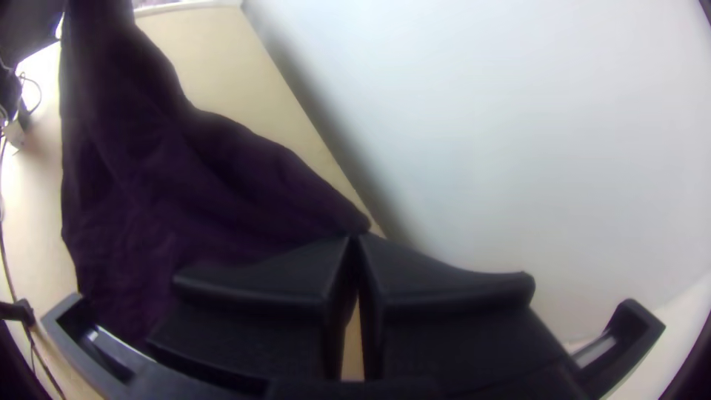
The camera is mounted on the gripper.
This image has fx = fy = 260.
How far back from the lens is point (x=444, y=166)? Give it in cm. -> 58.7 centimeters
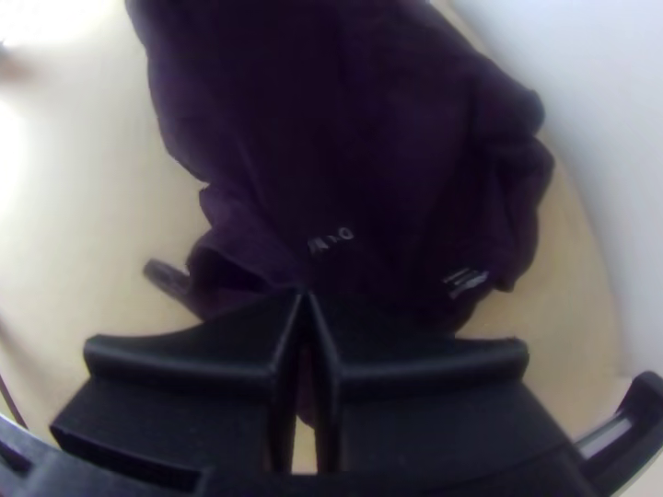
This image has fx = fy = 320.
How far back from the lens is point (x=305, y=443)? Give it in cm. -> 24.7 centimeters
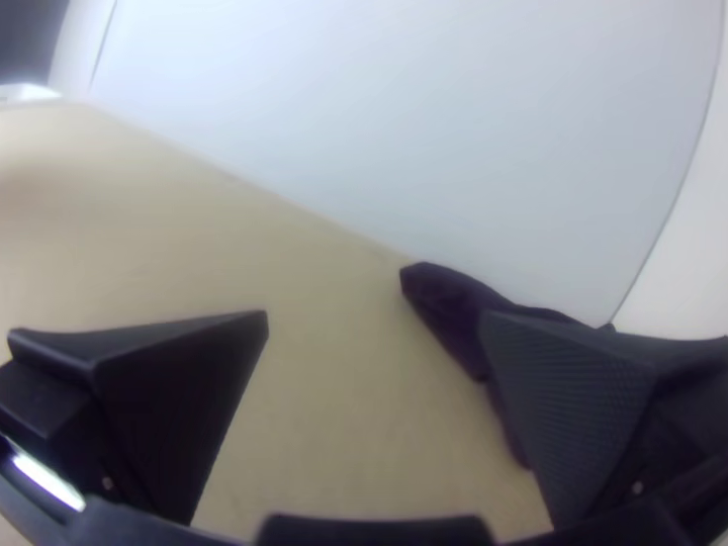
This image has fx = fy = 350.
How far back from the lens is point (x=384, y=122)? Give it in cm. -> 65.8 centimeters
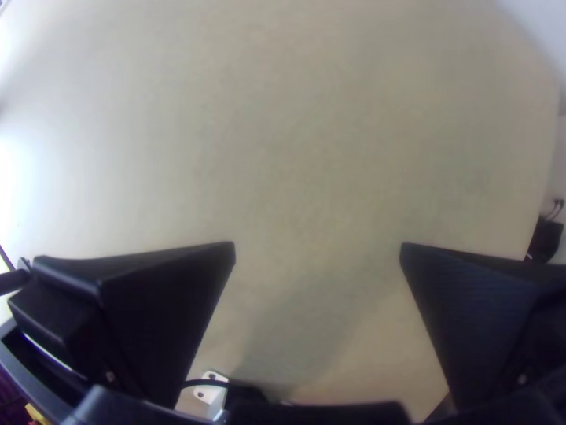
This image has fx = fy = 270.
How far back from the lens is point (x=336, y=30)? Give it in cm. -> 24.4 centimeters
